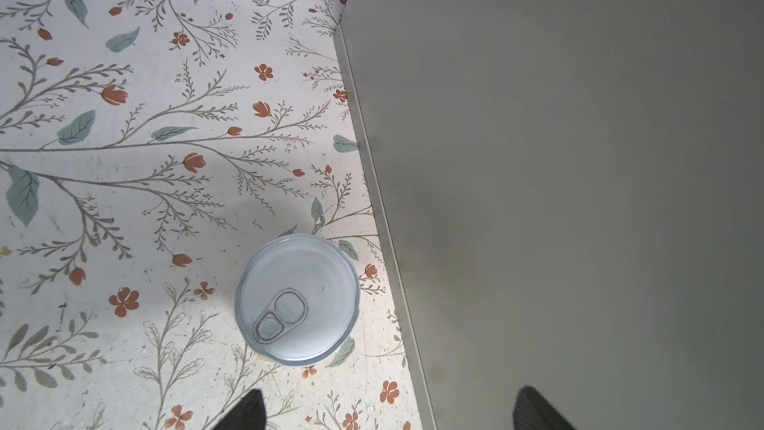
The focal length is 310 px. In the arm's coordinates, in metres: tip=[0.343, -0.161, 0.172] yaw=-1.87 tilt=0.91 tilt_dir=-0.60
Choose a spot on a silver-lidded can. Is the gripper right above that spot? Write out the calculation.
Silver-lidded can: pixel (297, 299)
Where the gripper would land: (310, 382)
Error right in the image ≈ -0.021 m
Error up in the image ≈ 0.046 m
Image right, in the arm's axes = (cos(yaw), sin(yaw)) = (cos(-1.87), sin(-1.87)) = (-0.295, -0.956)
Image up, in the arm's axes = (-sin(yaw), cos(yaw)) = (0.956, -0.295)
Move = error right * image right + error up * image up = -0.021 * (-0.295, -0.956) + 0.046 * (0.956, -0.295) = (0.050, 0.007) m
New position = tip + move = (0.343, -0.161) + (0.050, 0.007) = (0.393, -0.154) m
Length of the move = sqrt(0.050^2 + 0.007^2) = 0.050 m
Lined up (within 0.02 m)? 0.050 >= 0.02, so no
